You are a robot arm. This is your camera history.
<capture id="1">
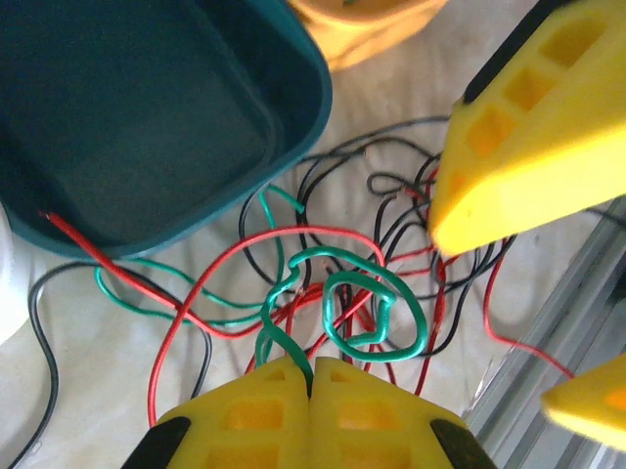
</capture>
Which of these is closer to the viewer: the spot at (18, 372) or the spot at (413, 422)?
the spot at (413, 422)
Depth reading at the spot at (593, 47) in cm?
approx. 7.7 cm
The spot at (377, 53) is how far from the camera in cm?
approx. 27.9 cm
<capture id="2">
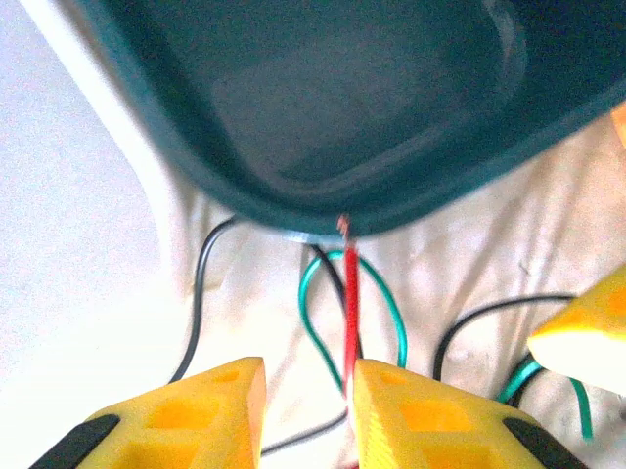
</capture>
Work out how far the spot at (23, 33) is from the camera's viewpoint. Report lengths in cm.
approx. 14.9 cm
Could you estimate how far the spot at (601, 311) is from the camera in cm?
approx. 10.3 cm
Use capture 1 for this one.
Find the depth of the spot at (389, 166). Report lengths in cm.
approx. 26.7 cm
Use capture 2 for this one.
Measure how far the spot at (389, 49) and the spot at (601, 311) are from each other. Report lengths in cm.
approx. 12.5 cm
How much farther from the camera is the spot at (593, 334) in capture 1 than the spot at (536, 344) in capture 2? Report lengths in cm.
16.0 cm
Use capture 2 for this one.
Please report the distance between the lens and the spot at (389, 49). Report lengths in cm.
approx. 16.3 cm
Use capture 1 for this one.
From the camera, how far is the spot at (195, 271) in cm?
approx. 22.4 cm
